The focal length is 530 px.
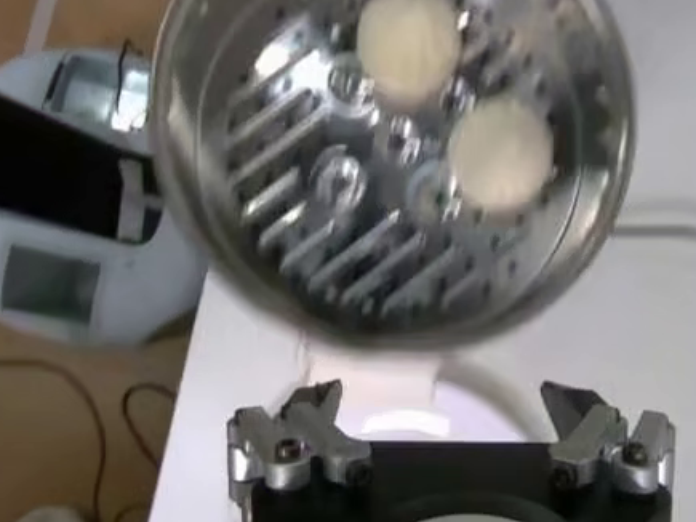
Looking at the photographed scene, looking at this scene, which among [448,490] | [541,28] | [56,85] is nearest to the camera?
[448,490]

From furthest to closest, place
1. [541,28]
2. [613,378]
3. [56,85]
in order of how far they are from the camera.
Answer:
1. [56,85]
2. [613,378]
3. [541,28]

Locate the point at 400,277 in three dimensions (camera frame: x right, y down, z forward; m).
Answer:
(0.039, 0.012, 0.379)

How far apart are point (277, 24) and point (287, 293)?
0.195m

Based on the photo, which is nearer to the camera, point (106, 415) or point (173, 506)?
point (173, 506)

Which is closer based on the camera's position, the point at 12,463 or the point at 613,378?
the point at 613,378

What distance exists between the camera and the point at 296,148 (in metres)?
0.385

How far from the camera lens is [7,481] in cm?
129.1

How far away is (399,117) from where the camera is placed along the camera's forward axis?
0.384 meters

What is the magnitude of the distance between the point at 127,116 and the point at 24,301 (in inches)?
16.12

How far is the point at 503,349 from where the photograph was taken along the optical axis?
1.666 ft

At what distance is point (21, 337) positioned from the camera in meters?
1.310

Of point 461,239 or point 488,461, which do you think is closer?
point 488,461

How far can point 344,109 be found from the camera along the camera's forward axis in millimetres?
386

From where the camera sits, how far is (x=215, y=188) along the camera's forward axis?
15.10 inches

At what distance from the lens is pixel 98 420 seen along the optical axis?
4.226 feet

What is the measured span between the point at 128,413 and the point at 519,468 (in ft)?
4.275

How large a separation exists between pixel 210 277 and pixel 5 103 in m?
0.523

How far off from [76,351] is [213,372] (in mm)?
933

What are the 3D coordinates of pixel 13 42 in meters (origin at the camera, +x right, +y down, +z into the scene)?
(-0.793, -0.523, 1.378)

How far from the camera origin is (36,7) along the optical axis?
138.3 centimetres

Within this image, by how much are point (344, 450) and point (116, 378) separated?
1.280m

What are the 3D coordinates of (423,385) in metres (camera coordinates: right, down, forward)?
(0.048, 0.077, 0.323)
